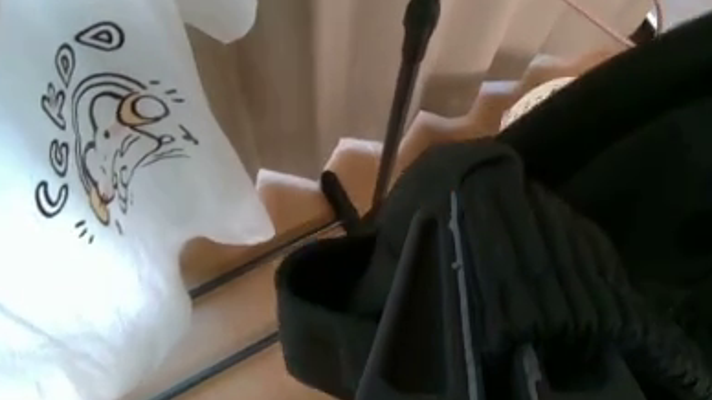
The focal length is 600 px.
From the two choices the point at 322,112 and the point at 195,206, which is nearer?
the point at 195,206

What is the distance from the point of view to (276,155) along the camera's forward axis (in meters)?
1.253

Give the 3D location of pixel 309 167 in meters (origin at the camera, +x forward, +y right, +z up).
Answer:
(1.310, -0.093, 0.066)

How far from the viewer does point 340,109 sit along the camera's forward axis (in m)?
1.213

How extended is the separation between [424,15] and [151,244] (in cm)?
42.1

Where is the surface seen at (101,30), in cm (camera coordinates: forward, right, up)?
(49.8, -19.3, 13.0)

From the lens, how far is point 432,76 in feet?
4.164

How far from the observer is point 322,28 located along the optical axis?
0.873 metres

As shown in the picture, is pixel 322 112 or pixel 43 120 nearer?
pixel 43 120

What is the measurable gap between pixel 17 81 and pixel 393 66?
80.1 cm

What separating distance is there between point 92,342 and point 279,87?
0.531m

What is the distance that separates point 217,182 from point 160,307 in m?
0.183

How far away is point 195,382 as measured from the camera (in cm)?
121.8

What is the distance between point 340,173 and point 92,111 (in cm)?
86.7

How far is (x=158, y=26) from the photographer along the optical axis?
538 millimetres

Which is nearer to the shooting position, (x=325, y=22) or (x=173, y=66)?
(x=173, y=66)

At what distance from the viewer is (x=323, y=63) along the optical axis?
3.128 feet

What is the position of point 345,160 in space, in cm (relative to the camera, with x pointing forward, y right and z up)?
(142.4, -1.6, 9.0)

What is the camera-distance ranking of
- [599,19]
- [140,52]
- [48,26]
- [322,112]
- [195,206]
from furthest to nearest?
[599,19]
[322,112]
[195,206]
[140,52]
[48,26]

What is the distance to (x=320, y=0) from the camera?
817 mm

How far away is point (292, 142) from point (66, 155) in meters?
0.693

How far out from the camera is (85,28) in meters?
0.489

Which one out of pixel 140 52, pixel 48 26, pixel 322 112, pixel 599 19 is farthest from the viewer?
pixel 599 19
